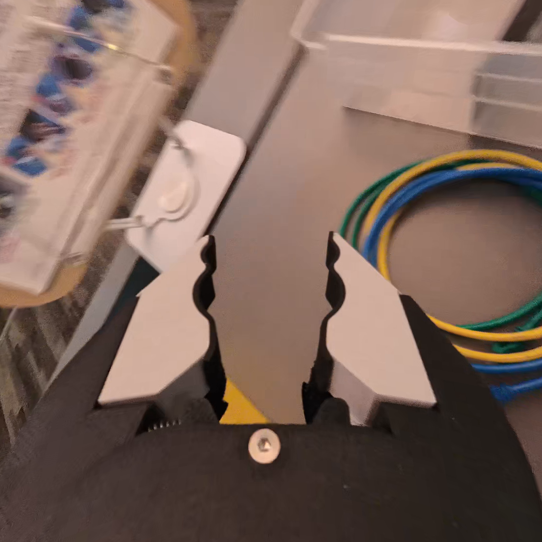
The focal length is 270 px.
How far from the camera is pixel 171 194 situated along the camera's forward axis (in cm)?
40.5

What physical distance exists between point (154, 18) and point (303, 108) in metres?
0.17

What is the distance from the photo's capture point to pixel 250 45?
0.39 m

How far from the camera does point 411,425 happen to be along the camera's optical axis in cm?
5.8

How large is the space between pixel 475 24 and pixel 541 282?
245 millimetres

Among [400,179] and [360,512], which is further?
[400,179]

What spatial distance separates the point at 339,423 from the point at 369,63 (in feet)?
0.83

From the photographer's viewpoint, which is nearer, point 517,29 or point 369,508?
point 369,508

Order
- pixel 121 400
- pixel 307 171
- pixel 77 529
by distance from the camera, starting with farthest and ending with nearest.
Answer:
1. pixel 307 171
2. pixel 121 400
3. pixel 77 529

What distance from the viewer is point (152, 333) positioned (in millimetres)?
79

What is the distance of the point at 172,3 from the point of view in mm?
224

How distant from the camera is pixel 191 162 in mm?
405

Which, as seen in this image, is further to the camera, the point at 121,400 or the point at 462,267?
the point at 462,267

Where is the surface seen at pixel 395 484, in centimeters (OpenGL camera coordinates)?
(2.1, -3.6, -4.7)

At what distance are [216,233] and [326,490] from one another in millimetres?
341

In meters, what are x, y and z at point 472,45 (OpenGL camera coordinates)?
(0.118, 0.132, -0.149)

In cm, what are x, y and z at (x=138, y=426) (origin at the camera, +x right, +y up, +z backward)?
(-2.8, -3.3, -5.9)

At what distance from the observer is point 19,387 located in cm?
211.4

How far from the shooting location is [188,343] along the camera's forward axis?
76mm

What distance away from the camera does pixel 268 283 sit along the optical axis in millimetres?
313

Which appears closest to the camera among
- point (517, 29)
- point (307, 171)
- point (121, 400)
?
point (121, 400)

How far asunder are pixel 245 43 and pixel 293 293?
1.274ft

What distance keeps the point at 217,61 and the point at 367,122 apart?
29.6 centimetres
